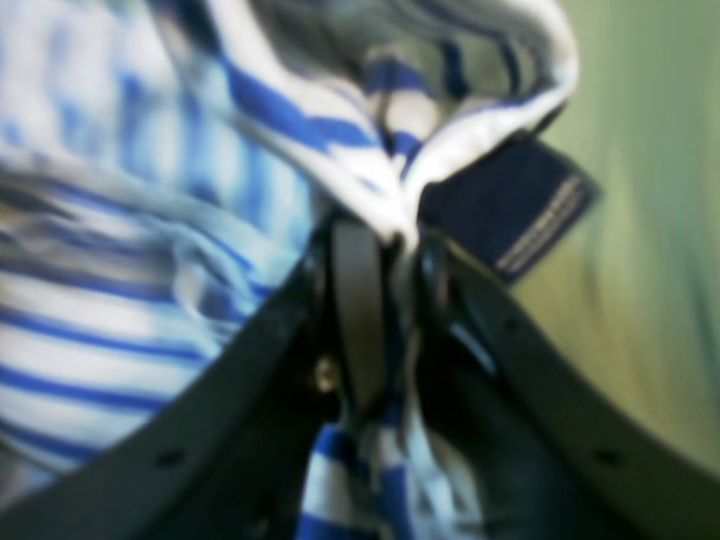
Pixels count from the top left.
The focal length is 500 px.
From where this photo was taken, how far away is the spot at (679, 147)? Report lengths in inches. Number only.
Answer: 6.5
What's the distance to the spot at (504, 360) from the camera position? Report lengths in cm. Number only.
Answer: 7.3
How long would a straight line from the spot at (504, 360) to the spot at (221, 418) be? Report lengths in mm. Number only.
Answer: 41
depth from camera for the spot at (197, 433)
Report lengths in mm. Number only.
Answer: 62
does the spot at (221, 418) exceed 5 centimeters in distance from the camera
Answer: Yes
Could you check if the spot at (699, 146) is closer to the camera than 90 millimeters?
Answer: No
